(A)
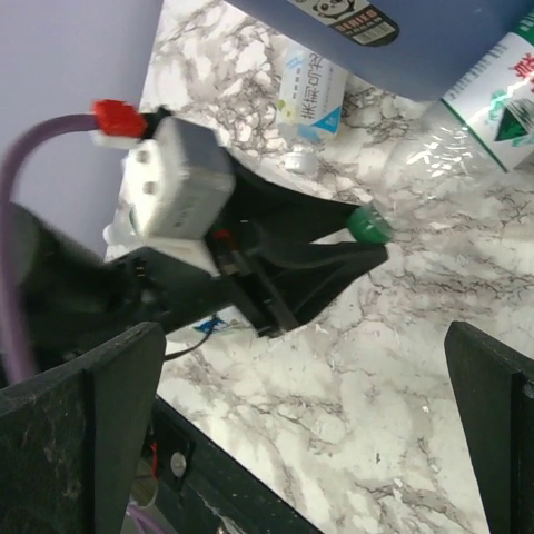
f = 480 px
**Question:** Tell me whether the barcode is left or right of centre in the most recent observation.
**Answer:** Right

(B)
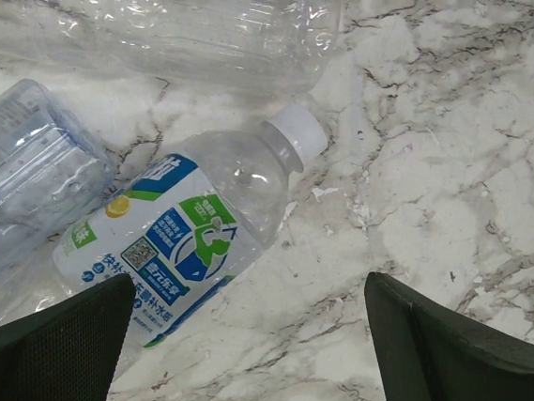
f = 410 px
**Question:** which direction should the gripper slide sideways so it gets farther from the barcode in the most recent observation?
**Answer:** Right

